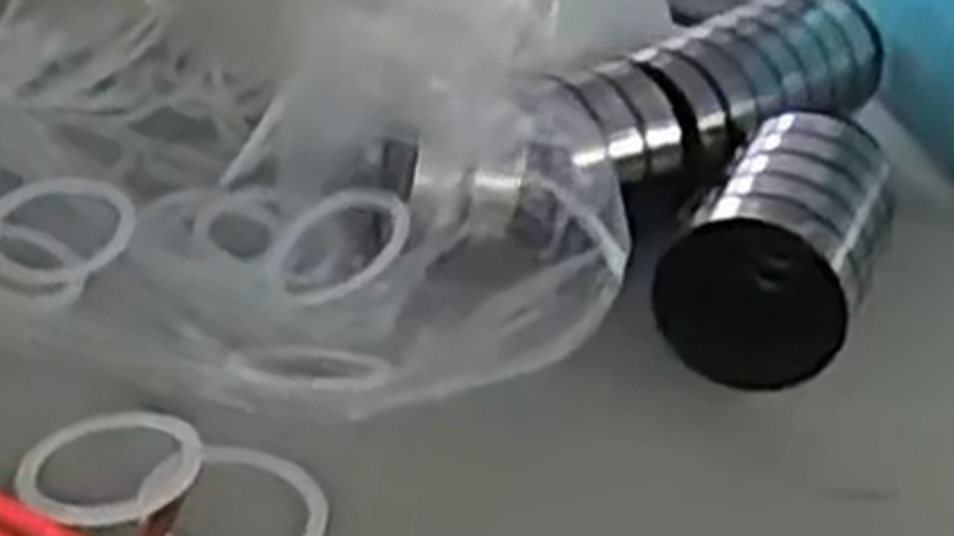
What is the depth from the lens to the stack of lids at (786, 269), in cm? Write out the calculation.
Edge pixels: (828, 114), (717, 384)
Actual span across the view ~ 11.0 cm
Span in pixels = sqrt((828 - 717)**2 + (384 - 114)**2) = 292 px
Focal length ~ 1720 px
Distance = focal length * actual span / span in pixels = 1720 * 11.0 / 292 = 64.8 cm
